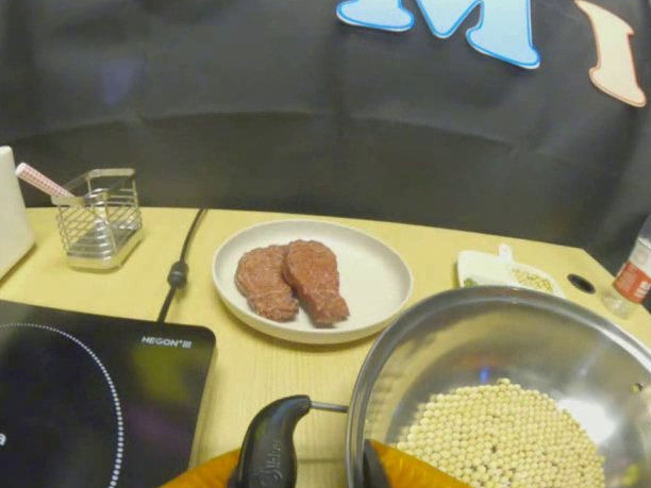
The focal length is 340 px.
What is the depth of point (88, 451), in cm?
13.0
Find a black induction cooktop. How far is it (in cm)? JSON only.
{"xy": [85, 387], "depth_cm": 16.4}
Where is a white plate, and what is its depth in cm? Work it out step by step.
Location: (373, 270)
Edge pixels: (214, 282), (412, 282)
Size in pixels = 412 - 214 = 198 px
Real size: about 21.2 cm
Distance from the camera = focal length * real size / size in pixels = 340 * 21.2 / 198 = 36.4 cm
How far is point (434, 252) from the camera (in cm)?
47.4
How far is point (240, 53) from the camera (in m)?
0.394
